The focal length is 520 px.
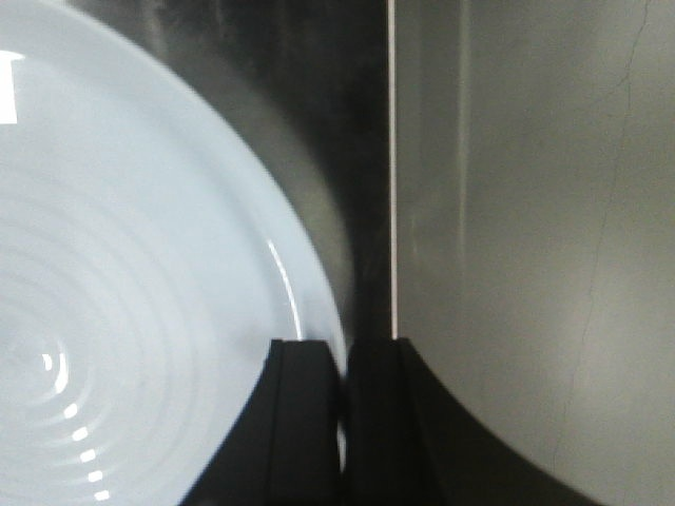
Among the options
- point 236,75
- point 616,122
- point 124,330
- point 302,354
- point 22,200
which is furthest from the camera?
point 616,122

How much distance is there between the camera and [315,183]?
5.26 inches

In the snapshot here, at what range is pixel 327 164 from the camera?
0.434 feet

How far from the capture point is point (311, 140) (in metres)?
0.131

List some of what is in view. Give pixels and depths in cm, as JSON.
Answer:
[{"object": "dark counter", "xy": [353, 158], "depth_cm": 13.1}, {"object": "pale plate", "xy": [116, 295], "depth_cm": 19.5}]

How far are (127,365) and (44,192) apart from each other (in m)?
0.060

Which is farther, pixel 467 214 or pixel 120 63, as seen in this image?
pixel 467 214

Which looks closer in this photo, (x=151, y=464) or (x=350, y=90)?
(x=350, y=90)

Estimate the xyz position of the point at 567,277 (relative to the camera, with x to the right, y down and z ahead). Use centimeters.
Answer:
(38.1, 7.0, 87.0)

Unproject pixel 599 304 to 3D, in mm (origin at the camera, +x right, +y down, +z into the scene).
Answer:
(434, 114, 874)

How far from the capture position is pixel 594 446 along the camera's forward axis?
912 millimetres

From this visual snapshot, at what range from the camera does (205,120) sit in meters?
0.123

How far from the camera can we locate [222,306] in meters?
0.191

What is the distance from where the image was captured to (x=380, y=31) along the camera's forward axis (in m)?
0.122

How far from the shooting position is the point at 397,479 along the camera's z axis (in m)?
0.076

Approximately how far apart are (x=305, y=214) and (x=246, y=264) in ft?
0.153

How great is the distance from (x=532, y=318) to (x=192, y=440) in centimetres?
83.0
